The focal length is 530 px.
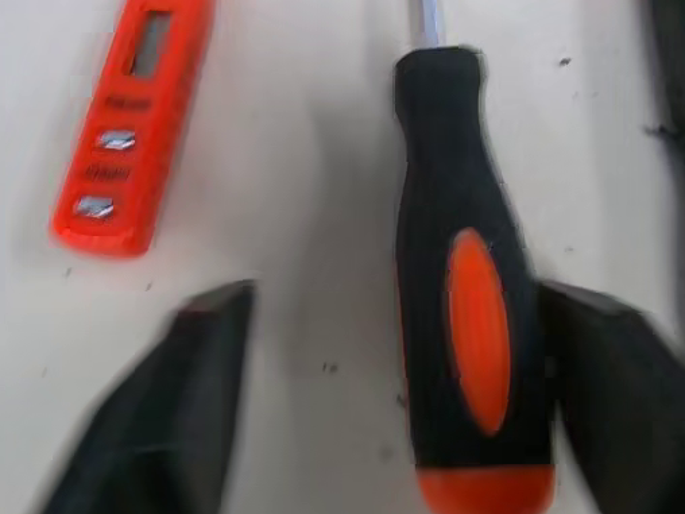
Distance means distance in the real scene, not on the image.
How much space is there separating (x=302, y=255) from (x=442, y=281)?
33mm

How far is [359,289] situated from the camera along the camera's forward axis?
0.348ft

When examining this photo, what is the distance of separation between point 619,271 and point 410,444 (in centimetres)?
5.4

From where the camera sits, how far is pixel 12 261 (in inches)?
4.46

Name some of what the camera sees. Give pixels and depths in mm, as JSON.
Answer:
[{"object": "black-and-orange screwdriver", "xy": [471, 312], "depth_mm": 85}]

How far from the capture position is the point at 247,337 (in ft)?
0.333

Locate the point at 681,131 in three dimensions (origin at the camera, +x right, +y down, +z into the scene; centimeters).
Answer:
(7.3, -2.7, 11.4)

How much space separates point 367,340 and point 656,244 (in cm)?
6.1

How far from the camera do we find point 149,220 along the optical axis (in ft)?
0.365

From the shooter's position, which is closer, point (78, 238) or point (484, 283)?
point (484, 283)

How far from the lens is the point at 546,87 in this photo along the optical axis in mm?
121

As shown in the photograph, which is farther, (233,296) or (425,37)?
(425,37)

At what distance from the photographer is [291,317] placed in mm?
105

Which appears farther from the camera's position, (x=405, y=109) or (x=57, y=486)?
(x=405, y=109)

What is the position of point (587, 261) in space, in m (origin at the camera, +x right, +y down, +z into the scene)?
(0.049, 0.001, 0.106)

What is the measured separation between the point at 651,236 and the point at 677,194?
0.46 inches

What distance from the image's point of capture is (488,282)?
8.6 cm

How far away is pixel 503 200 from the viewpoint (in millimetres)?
93
